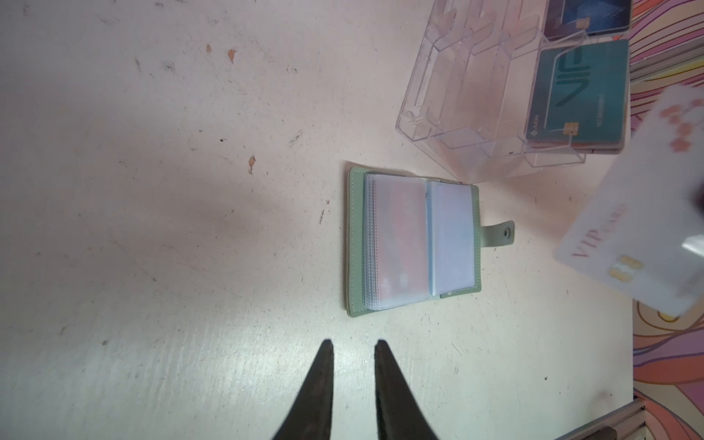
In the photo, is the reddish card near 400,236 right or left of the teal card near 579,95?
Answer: Left.
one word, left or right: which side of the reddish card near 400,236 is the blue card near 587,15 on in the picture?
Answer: Right.
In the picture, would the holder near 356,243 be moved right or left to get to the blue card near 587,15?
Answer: Right.
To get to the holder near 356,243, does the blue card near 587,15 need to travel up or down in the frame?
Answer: Down.
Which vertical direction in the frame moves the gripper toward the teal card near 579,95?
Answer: Up.
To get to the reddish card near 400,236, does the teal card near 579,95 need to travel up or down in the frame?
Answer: Down.
